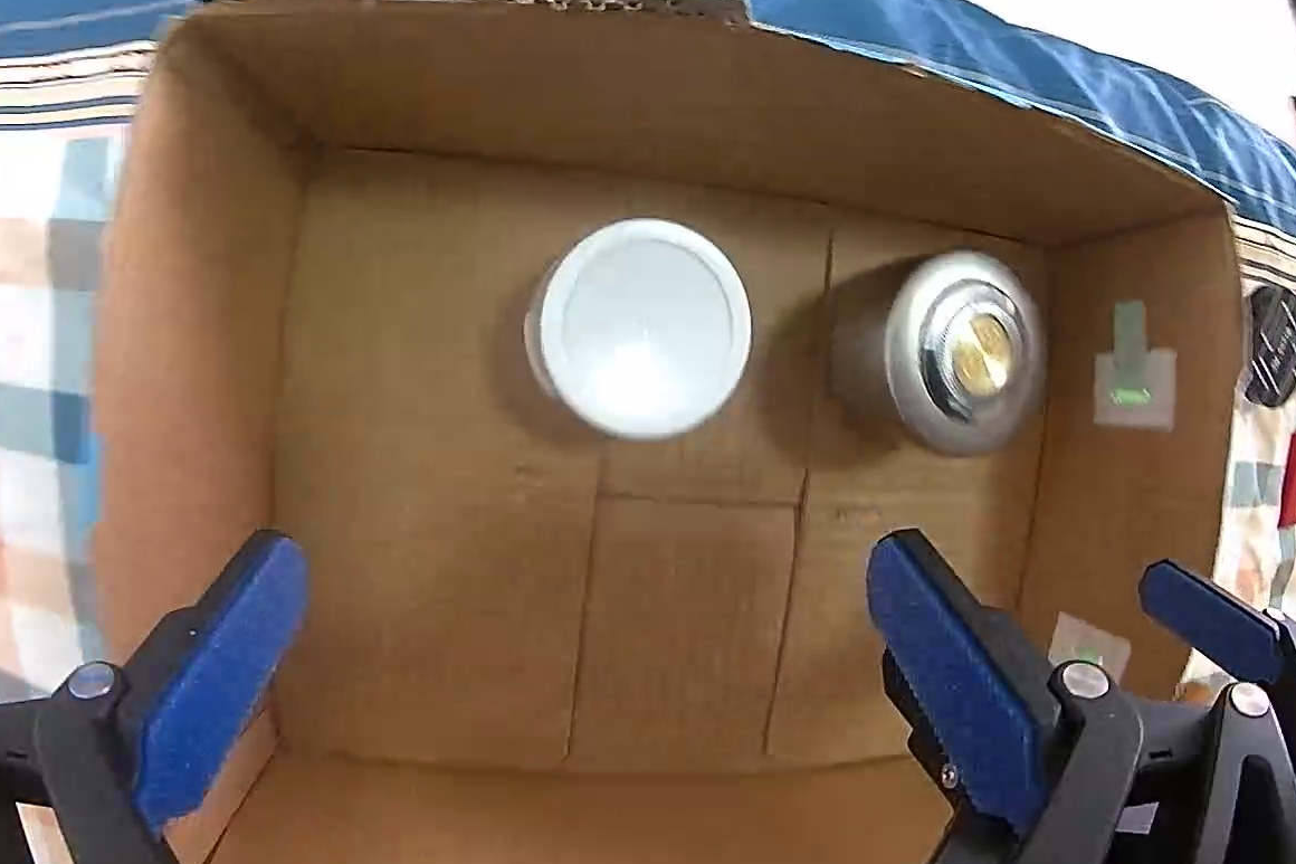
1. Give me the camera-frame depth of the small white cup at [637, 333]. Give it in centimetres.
20.8 centimetres
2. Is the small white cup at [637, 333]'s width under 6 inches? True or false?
True
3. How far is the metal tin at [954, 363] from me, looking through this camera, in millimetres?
199 millimetres
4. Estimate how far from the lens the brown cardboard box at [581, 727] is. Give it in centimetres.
23.8 centimetres
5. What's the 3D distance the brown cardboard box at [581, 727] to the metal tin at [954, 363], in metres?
0.192 metres
